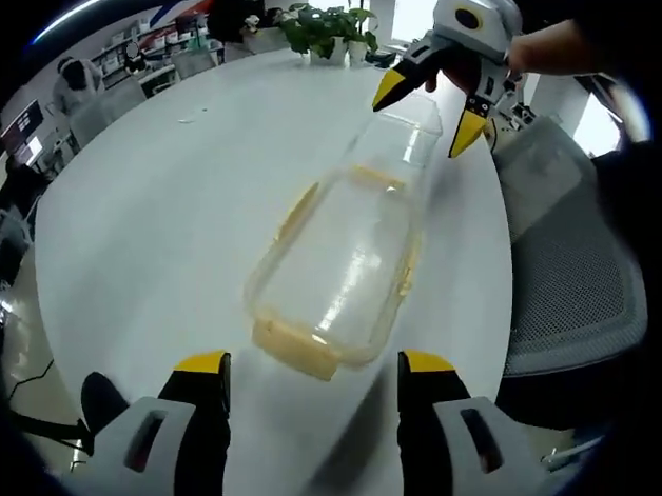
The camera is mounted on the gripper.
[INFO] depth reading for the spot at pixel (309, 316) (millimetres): 158
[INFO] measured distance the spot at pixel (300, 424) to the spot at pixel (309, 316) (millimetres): 82
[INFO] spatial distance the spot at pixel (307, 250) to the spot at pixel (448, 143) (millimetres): 336
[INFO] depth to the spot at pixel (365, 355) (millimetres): 145
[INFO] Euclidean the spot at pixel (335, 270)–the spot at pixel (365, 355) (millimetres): 72
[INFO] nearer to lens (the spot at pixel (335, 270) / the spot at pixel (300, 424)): spot at pixel (300, 424)
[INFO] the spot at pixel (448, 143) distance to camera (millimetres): 334
